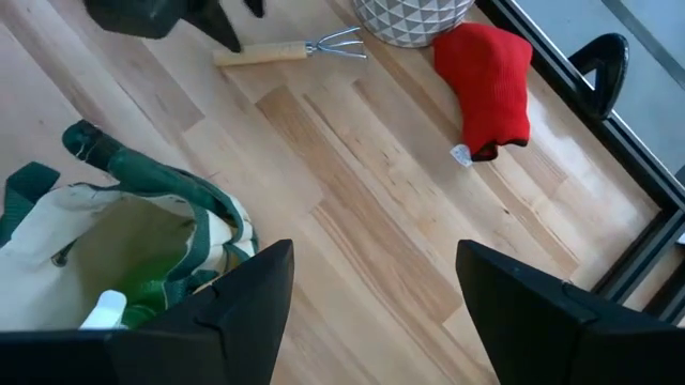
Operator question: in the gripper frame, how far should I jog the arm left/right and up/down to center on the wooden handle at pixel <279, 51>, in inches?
left 3.1 in, up 2.6 in
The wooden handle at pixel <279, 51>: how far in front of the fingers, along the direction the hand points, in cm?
27.6 cm
